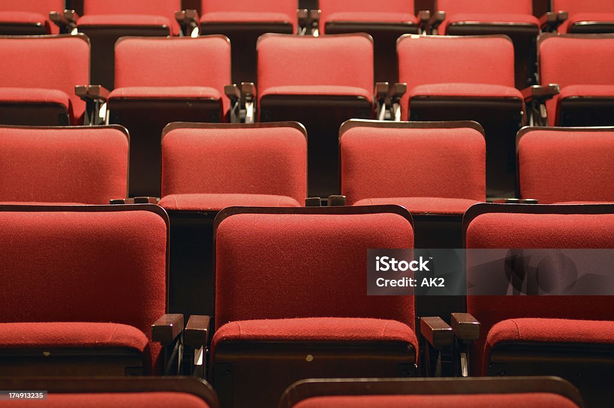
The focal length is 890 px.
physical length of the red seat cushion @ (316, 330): 0.47 metres.
